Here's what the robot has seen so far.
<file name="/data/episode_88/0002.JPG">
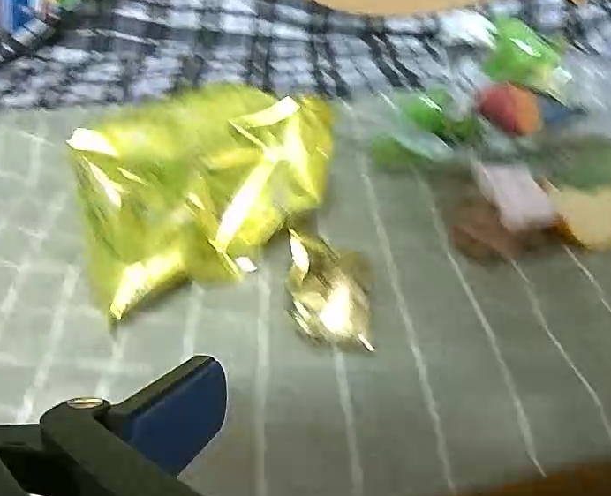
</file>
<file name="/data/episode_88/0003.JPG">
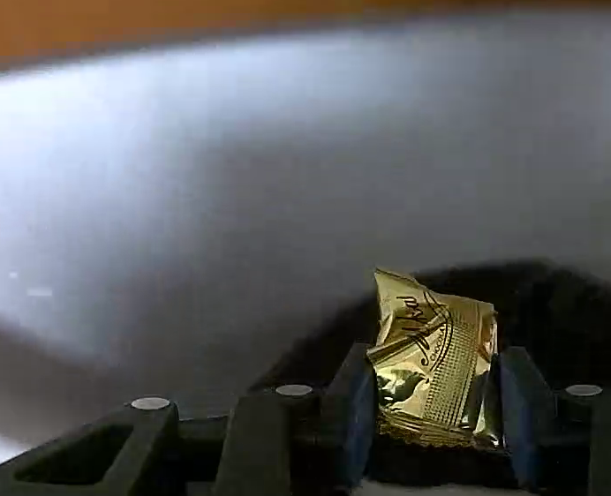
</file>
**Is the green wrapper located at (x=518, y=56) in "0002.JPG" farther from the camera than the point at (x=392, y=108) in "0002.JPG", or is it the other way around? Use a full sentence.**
From the camera's viewpoint, the farther of the green wrapper located at (x=518, y=56) in "0002.JPG" and the point at (x=392, y=108) in "0002.JPG" is the point at (x=392, y=108) in "0002.JPG".

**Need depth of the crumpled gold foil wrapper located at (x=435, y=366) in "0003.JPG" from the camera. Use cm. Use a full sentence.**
Measured from the camera, the crumpled gold foil wrapper located at (x=435, y=366) in "0003.JPG" is 14.2 cm away.

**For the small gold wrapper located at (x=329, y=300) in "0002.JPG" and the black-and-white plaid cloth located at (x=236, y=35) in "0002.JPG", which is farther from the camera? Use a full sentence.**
Given the small gold wrapper located at (x=329, y=300) in "0002.JPG" and the black-and-white plaid cloth located at (x=236, y=35) in "0002.JPG", the farther one from the lens is the black-and-white plaid cloth.

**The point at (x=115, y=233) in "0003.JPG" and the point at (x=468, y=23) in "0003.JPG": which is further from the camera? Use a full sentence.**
Of the point at (x=115, y=233) in "0003.JPG" and the point at (x=468, y=23) in "0003.JPG", the more distant from the viewpoint is the point at (x=115, y=233) in "0003.JPG".

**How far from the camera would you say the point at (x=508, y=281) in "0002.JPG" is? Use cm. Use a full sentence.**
The z-distance from the camera to the point at (x=508, y=281) in "0002.JPG" is 28.4 cm.

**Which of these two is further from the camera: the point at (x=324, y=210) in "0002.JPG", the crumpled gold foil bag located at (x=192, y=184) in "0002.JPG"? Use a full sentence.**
Depth comparison of the point at (x=324, y=210) in "0002.JPG" and the crumpled gold foil bag located at (x=192, y=184) in "0002.JPG": the farther is the point at (x=324, y=210) in "0002.JPG".

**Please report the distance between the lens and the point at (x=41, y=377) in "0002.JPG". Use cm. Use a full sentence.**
The distance between the camera and the point at (x=41, y=377) in "0002.JPG" comes out to 24.1 cm.

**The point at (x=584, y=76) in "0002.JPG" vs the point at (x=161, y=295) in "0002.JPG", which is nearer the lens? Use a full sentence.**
Weighing the point at (x=584, y=76) in "0002.JPG" against the point at (x=161, y=295) in "0002.JPG" for camera distance, the nearer is the point at (x=161, y=295) in "0002.JPG".

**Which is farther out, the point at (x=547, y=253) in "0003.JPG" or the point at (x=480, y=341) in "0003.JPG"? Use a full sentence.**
Between the point at (x=547, y=253) in "0003.JPG" and the point at (x=480, y=341) in "0003.JPG", the more distant from the lens is the point at (x=547, y=253) in "0003.JPG".

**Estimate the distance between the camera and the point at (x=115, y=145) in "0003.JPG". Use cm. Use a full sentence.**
Looking through the camera, the point at (x=115, y=145) in "0003.JPG" is about 24.6 cm away.

